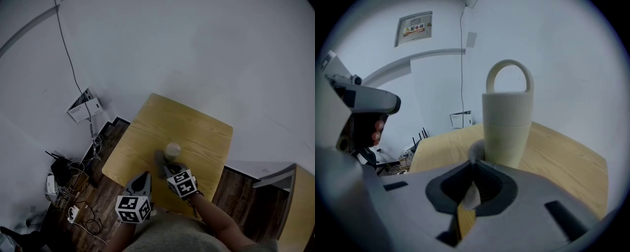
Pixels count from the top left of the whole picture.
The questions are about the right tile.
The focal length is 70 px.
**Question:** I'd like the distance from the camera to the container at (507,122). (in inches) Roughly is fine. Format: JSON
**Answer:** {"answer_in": 3}

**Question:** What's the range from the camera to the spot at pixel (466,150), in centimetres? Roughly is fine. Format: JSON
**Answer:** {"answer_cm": 24}

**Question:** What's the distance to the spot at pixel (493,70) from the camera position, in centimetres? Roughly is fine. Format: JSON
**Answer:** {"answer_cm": 7}

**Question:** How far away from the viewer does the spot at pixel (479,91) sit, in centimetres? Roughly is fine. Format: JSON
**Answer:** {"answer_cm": 83}

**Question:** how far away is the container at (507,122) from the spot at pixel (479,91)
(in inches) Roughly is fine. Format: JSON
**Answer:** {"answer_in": 33}

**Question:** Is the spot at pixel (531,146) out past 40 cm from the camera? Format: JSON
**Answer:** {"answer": false}

